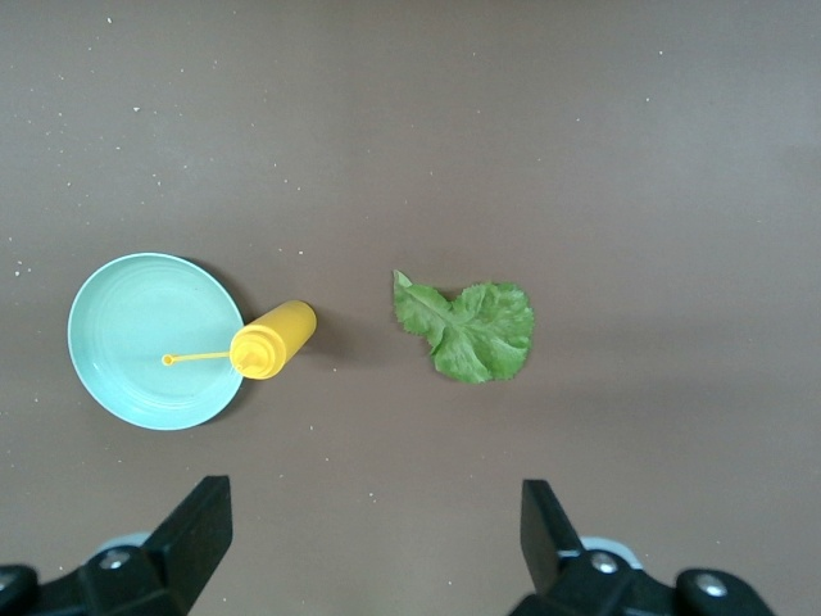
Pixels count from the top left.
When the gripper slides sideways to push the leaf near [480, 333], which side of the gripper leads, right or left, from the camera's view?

right

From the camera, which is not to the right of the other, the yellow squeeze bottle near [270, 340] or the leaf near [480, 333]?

the yellow squeeze bottle

